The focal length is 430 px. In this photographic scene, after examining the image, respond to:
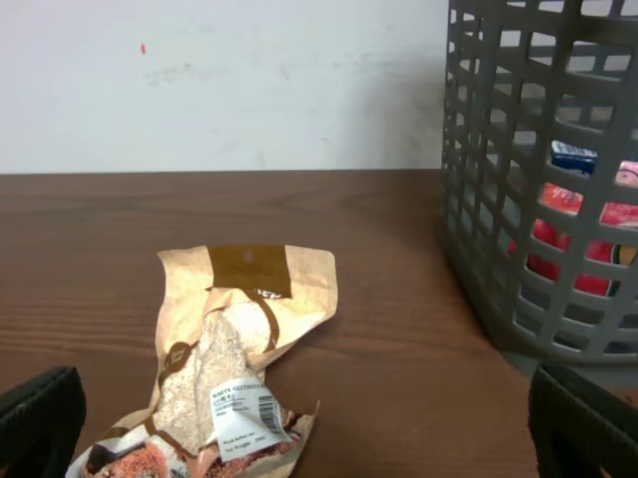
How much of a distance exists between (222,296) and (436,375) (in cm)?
16.6

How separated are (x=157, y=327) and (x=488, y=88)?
29.7 cm

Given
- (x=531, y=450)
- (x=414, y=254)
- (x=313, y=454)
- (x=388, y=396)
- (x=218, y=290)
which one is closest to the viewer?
(x=531, y=450)

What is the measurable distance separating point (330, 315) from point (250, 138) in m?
0.36

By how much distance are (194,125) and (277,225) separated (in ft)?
0.69

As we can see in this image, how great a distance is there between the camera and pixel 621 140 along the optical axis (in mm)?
197

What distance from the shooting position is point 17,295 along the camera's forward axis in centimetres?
37.4

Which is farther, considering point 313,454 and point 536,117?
point 313,454

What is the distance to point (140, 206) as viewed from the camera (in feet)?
1.72

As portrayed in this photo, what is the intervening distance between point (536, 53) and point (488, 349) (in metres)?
0.21

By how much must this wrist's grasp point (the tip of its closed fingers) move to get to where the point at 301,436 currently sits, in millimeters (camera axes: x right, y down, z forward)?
(-3, 85, 164)

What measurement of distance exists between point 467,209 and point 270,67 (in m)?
0.33

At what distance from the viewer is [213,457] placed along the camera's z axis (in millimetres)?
220

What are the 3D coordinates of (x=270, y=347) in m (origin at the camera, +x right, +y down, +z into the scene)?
(-0.034, 0.075, 0.299)

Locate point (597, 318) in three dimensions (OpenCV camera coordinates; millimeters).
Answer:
(171, 49, 277)

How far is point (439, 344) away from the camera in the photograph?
33.8cm

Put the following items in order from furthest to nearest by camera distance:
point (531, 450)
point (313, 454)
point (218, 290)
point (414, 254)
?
point (414, 254), point (218, 290), point (313, 454), point (531, 450)

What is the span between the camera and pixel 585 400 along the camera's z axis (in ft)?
0.23

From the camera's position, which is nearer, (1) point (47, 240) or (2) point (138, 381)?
(2) point (138, 381)

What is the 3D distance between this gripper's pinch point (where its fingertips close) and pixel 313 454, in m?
0.19

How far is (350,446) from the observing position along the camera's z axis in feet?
0.86

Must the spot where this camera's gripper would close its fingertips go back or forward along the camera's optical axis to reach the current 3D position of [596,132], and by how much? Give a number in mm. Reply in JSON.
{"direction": "forward", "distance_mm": 107}

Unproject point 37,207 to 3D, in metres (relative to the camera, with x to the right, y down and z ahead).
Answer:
(-0.359, -0.040, 0.522)

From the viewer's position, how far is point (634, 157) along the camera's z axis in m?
0.20

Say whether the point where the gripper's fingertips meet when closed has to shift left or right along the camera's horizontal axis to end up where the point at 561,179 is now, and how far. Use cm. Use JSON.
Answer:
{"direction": "right", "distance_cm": 13.1}

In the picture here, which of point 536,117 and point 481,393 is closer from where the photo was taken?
point 536,117

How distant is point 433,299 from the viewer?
1.262ft
